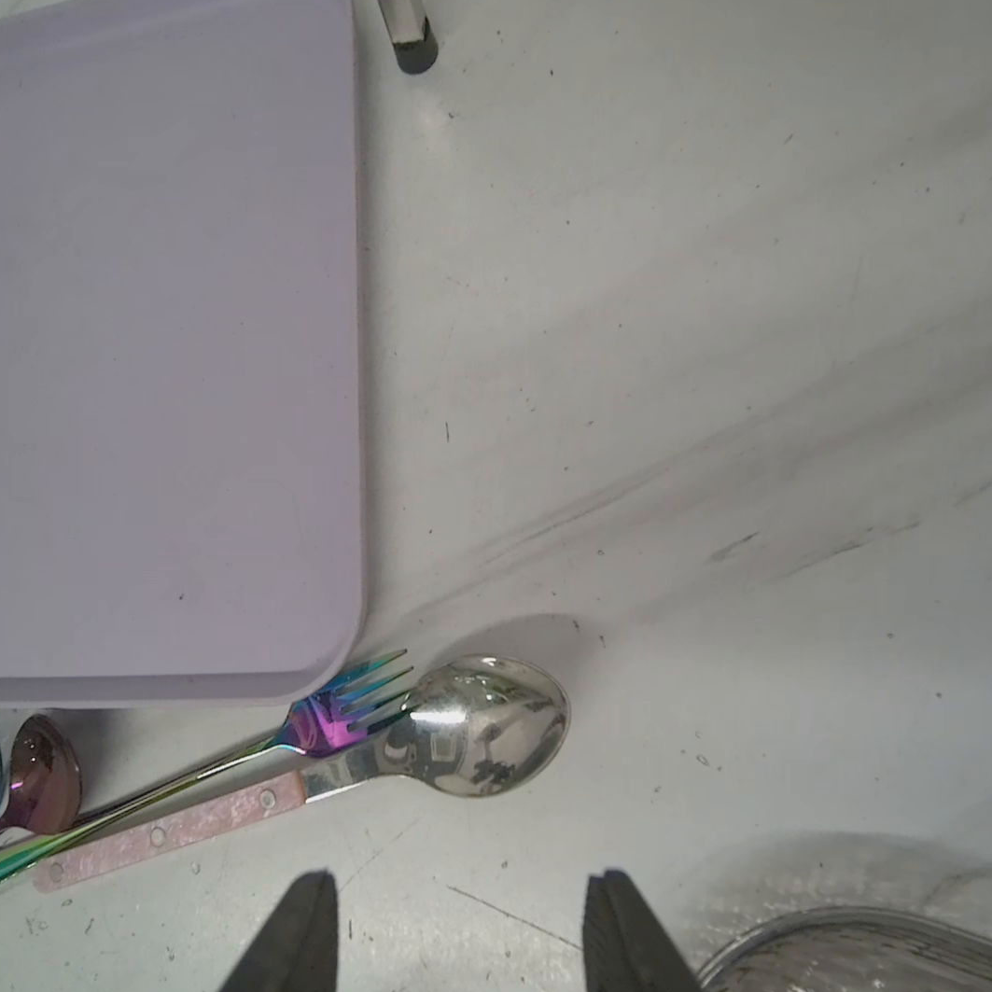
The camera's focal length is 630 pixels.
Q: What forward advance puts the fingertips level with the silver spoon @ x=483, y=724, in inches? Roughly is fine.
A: Approx. 3 inches.
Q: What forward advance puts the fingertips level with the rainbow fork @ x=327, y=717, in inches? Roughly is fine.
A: Approx. 4 inches.
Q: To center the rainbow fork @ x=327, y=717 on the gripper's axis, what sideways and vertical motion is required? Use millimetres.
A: Left by 50 millimetres; down by 58 millimetres.
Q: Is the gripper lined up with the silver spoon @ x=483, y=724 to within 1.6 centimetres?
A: No.
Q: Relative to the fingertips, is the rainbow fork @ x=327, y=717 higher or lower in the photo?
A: Higher.
